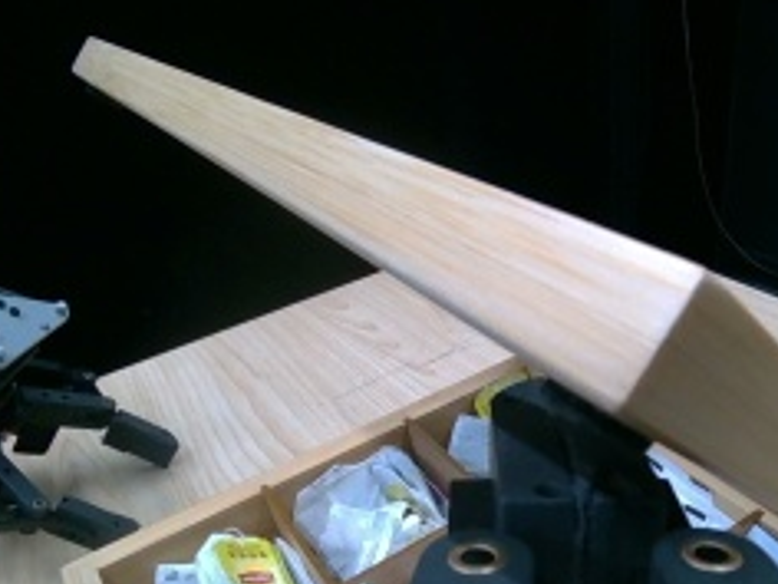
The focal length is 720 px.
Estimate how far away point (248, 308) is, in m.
1.154
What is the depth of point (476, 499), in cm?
8.8
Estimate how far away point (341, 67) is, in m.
1.139
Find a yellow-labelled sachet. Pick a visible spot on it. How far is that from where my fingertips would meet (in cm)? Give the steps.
Where the fingertips would meet: at (546, 427), depth ≈ 11.2 cm
Yellow-labelled sachet: at (252, 559), depth ≈ 27.9 cm
Ahead = object depth - fingertip depth = 27.9 - 11.2 = 16.7 cm
Right of the fingertips ≈ -10.2 cm
Down from the fingertips ≈ 6.1 cm
Distance = sqrt(ahead^2 + right^2 + down^2) = sqrt(16.7^2 + (-10.2)^2 + 6.1^2) = 20.5 cm
